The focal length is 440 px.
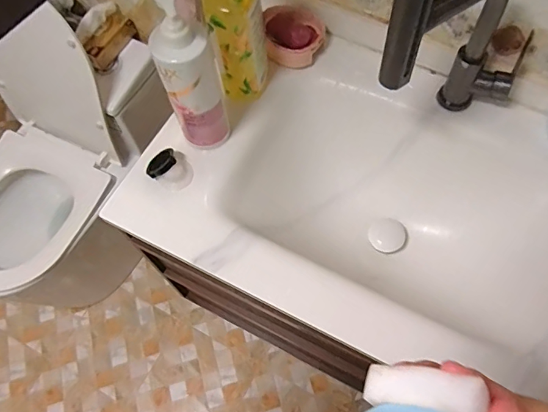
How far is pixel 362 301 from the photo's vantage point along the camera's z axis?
675mm

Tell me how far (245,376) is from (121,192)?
831 mm

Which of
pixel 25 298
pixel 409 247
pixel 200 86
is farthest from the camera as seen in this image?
pixel 25 298

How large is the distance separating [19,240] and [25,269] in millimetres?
186

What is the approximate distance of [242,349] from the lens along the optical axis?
1.36m

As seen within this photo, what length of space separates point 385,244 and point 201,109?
40.6cm

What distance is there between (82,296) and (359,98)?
117.2 centimetres

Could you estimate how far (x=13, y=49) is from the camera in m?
1.10

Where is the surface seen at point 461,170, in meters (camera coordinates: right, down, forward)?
(0.322, -0.060, 0.755)

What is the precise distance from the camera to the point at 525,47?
2.153 feet

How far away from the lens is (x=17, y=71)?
3.825 feet

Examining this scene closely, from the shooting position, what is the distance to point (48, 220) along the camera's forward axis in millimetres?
1310

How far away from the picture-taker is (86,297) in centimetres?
148.7

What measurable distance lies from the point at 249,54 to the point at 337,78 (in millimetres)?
180

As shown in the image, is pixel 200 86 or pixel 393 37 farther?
pixel 200 86

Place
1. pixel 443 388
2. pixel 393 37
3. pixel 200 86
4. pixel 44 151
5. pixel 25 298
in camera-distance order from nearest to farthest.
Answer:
1. pixel 443 388
2. pixel 393 37
3. pixel 200 86
4. pixel 44 151
5. pixel 25 298

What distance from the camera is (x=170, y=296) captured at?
4.899ft

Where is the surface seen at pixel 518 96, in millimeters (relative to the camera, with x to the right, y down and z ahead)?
(394, -173, 714)

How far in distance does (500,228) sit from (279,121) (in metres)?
0.41

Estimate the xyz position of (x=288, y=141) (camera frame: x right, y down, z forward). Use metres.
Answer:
(0.026, -0.108, 0.768)

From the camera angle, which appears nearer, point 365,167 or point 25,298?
point 365,167

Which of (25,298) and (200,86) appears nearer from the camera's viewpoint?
(200,86)

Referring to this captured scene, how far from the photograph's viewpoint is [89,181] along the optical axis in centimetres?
131.2
